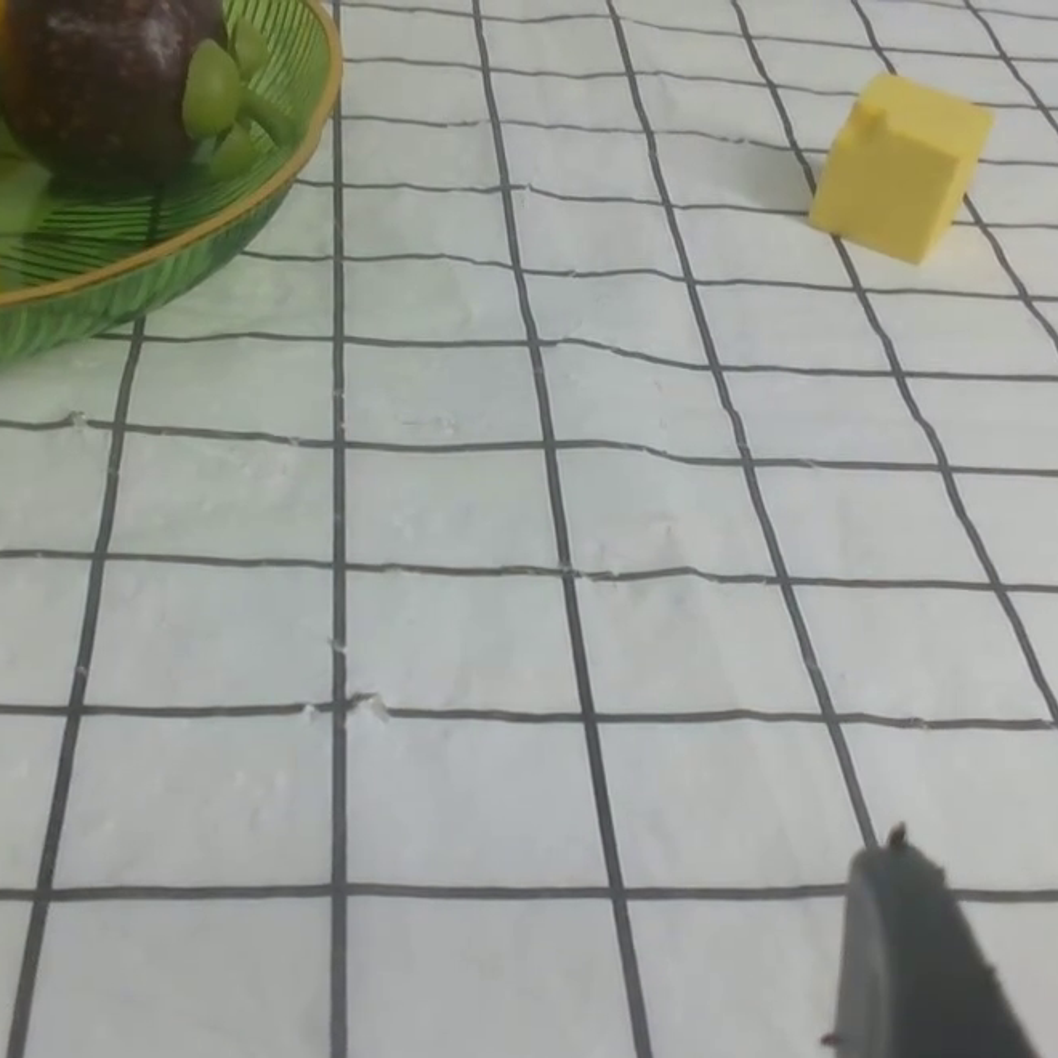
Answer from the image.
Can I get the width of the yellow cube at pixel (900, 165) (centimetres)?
3.9 cm

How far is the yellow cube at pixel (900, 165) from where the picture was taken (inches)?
15.7 in

